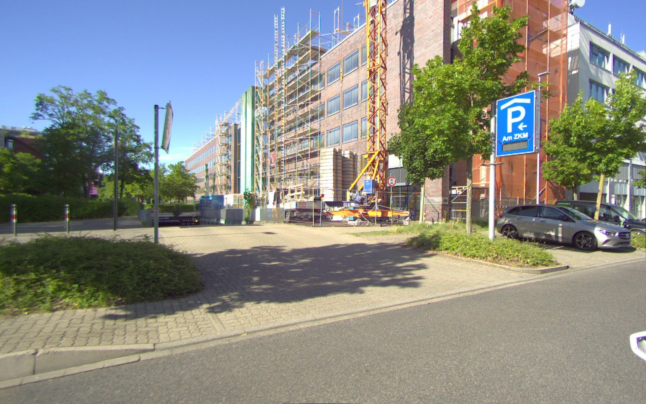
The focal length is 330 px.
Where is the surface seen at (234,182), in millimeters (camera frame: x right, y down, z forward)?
(-18250, -4160, 65969)

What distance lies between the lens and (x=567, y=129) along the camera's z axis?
15.2 m

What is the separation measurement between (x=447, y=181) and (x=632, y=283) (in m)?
18.9

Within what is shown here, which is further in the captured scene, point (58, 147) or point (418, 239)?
point (58, 147)

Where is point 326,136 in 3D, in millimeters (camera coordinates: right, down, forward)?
(91, -6926, 35063)

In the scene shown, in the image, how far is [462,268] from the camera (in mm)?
7781

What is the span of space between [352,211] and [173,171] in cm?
5044

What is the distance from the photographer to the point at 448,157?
10037 millimetres

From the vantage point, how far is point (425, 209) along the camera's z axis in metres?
23.1

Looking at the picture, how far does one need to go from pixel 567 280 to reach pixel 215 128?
70.2 metres

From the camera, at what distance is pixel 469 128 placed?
1000cm

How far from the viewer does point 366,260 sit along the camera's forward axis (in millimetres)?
8467

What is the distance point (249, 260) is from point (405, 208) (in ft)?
54.9

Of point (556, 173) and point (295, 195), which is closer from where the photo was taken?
point (295, 195)

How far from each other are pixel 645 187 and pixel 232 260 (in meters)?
54.4

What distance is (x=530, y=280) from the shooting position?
6.73 metres

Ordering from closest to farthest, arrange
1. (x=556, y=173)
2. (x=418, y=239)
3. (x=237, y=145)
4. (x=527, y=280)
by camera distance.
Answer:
1. (x=527, y=280)
2. (x=418, y=239)
3. (x=556, y=173)
4. (x=237, y=145)

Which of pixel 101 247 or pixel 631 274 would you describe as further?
pixel 631 274

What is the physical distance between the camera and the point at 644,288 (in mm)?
6070

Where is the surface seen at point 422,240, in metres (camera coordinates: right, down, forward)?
(3.11, 1.12, 10.65)

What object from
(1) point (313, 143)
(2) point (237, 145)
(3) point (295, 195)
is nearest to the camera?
(3) point (295, 195)

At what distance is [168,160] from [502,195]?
59472 mm

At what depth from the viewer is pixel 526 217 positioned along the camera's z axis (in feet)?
44.3
